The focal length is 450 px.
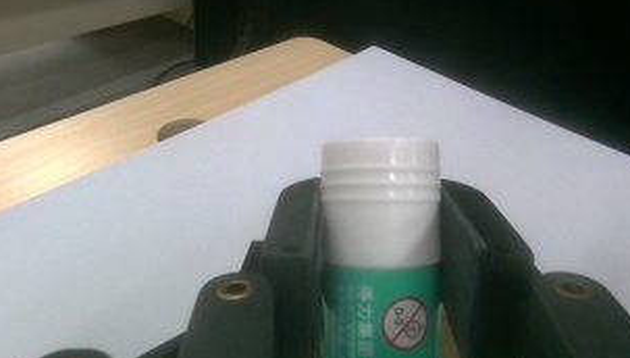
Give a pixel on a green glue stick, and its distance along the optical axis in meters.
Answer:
(379,252), 0.087 meters

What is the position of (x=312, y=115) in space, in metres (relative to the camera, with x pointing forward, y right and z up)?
(0.392, -0.001, 0.055)

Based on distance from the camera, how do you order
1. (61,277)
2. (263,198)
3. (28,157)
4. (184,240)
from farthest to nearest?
1. (28,157)
2. (263,198)
3. (184,240)
4. (61,277)

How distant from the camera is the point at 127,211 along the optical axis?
0.29 metres

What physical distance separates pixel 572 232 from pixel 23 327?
0.34m

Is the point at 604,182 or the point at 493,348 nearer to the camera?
the point at 493,348

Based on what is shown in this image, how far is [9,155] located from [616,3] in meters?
0.82

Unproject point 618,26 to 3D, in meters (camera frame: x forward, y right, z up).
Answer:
(0.693, 0.480, 0.242)

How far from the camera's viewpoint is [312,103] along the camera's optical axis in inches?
16.07

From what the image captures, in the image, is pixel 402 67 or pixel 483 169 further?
pixel 402 67

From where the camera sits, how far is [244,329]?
0.202 feet

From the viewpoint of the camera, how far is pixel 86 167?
34.7 cm

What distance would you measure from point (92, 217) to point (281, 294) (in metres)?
0.24

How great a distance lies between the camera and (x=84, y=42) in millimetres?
1868

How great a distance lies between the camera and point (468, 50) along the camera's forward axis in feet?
2.90

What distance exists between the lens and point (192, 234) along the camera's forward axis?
27.6 cm

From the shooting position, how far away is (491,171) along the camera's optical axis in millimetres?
357

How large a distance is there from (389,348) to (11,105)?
1.75m
